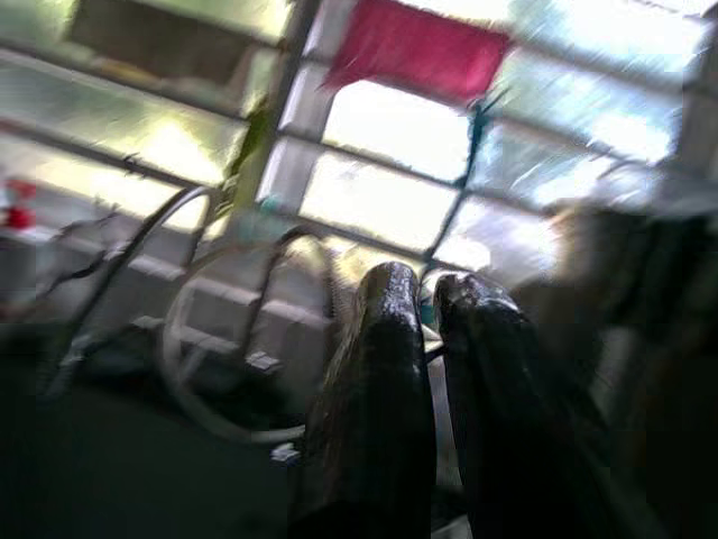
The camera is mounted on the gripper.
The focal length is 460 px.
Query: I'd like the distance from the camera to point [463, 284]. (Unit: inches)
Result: 3.5 inches.
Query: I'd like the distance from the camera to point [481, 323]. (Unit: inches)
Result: 2.8 inches.
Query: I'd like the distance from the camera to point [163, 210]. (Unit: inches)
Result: 16.1 inches.
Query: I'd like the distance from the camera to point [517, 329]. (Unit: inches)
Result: 2.8 inches.
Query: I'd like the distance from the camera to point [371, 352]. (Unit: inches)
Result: 2.6 inches.
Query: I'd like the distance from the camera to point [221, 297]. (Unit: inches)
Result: 21.0 inches.
